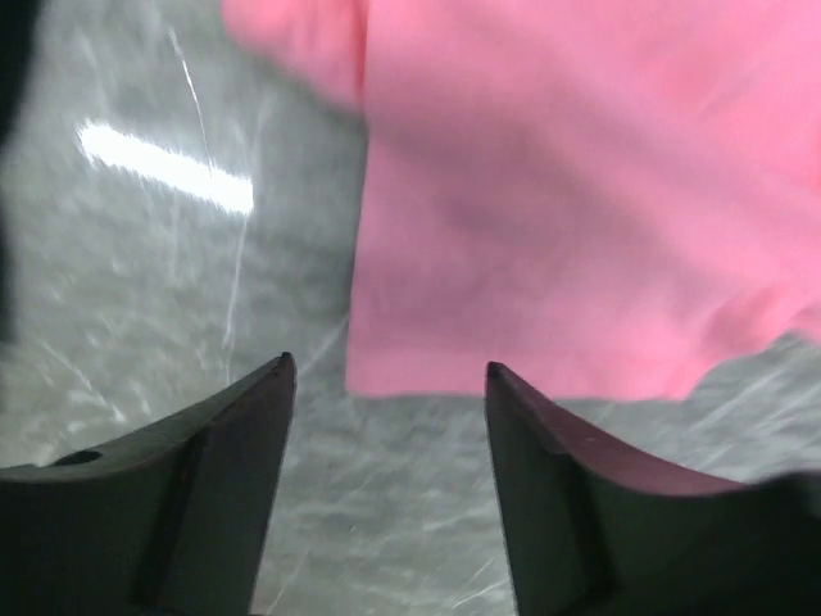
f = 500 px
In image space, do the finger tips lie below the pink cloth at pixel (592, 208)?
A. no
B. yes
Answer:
B
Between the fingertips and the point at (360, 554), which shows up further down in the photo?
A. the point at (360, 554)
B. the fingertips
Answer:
A
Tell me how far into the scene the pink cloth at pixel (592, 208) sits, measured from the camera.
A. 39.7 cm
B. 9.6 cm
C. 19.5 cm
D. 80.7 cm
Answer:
C
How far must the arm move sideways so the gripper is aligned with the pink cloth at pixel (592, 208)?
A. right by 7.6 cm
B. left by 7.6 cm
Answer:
A
